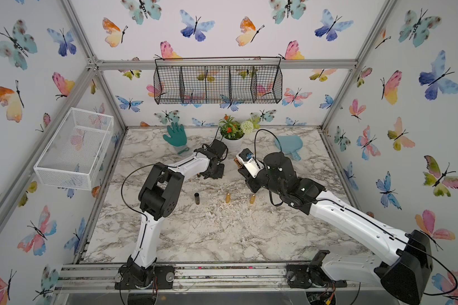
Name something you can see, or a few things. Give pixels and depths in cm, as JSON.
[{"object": "black lipstick", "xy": [197, 200], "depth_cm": 91.3}, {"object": "white potted artificial plant", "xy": [227, 125], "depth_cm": 100.7}, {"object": "aluminium base rail", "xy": [234, 276], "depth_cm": 76.7}, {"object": "green rubber glove", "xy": [177, 139], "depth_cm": 118.4}]
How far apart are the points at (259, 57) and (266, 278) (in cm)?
90.5
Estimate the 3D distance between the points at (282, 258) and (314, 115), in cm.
79.5
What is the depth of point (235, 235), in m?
0.852
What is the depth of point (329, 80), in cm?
103.7
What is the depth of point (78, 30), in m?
0.828
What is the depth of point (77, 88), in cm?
82.9
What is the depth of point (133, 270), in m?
0.647
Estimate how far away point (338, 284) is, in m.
0.734
